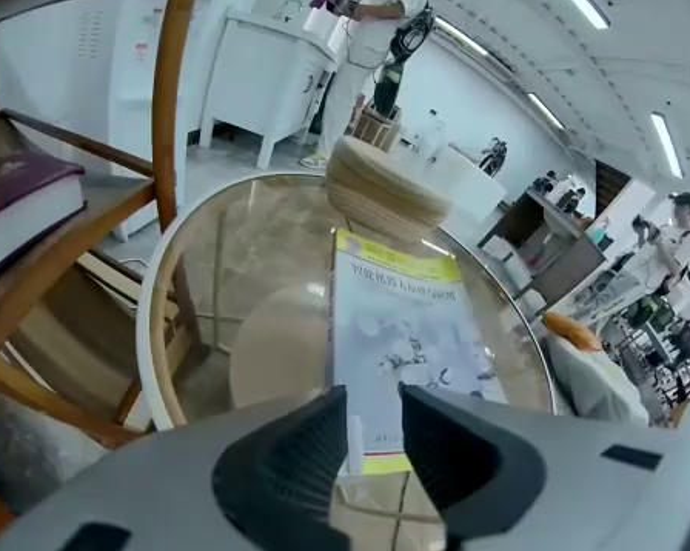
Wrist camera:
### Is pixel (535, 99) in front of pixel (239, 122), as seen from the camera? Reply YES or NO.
NO.

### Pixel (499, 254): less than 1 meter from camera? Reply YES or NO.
NO.

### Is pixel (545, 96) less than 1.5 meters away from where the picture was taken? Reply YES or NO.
NO.

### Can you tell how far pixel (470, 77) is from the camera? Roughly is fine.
Around 3.8 meters.

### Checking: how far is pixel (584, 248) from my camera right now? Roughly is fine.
Around 1.1 meters.

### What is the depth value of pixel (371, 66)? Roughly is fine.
Around 1.2 meters.

